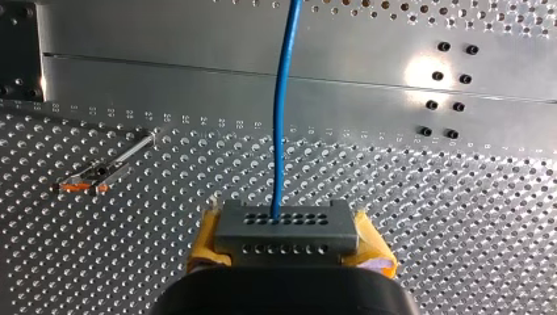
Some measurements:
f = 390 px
Of the pair point column 34, row 71 and the orange-tipped clip near column 88, row 179, the one farther out is point column 34, row 71.
Of the pair point column 351, row 91 and point column 154, row 284, the one farther out is point column 154, row 284.
Of the pair point column 45, row 259 and point column 329, row 58, the one farther out is point column 45, row 259.
The scene depth at the perforated table near column 426, row 217 is 19 inches.
The orange-tipped clip near column 88, row 179 and point column 45, row 259 are 10 inches apart.
The range from the camera to point column 229, row 122 is 17 inches.
